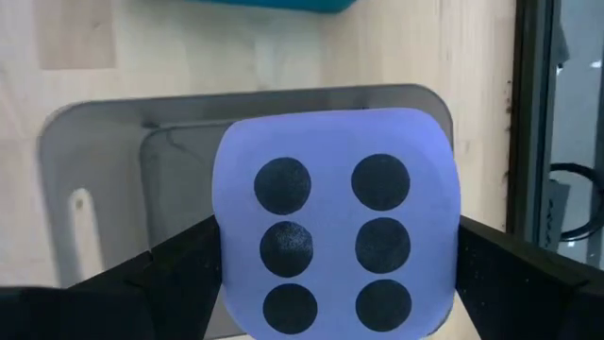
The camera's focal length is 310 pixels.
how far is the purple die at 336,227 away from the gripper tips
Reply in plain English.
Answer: Close to 2.2 centimeters.
